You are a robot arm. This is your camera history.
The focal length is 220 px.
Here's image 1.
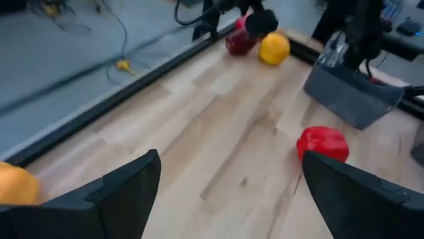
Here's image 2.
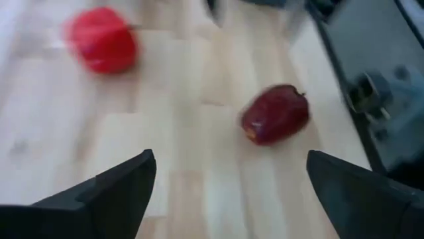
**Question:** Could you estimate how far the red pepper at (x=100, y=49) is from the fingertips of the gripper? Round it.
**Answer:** Roughly 24 centimetres.

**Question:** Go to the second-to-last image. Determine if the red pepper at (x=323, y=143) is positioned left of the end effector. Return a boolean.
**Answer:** false

